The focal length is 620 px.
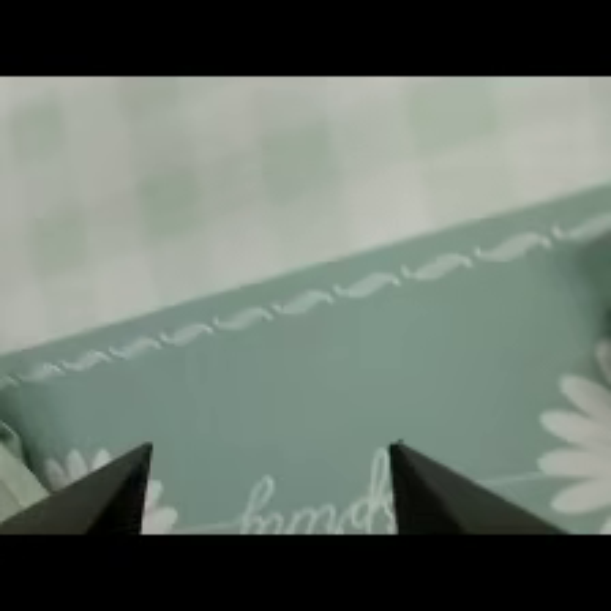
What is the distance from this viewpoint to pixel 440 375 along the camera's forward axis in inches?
12.69

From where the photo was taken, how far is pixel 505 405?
12.25 inches

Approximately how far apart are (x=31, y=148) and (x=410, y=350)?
273mm

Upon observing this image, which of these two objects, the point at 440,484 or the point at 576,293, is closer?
the point at 440,484

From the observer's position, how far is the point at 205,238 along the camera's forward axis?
14.59 inches

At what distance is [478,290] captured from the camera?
316mm

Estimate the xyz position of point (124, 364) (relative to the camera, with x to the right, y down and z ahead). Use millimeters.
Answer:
(-88, 15, 389)

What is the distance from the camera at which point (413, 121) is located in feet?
1.08

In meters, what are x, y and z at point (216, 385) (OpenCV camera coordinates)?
(-0.028, 0.027, 0.368)

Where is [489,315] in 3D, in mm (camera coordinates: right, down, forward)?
(113, -12, 314)

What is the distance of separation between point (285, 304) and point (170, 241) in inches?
3.26

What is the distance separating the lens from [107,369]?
0.39 meters

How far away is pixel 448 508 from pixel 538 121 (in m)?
0.23

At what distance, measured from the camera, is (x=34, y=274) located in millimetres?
407

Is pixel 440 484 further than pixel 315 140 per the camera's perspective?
No

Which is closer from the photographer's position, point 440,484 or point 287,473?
point 440,484

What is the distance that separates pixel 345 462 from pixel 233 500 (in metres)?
0.07

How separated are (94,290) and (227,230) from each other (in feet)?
0.32

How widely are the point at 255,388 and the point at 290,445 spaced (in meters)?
0.04

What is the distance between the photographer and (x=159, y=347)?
1.247 ft

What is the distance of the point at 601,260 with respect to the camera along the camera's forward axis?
29.6 cm
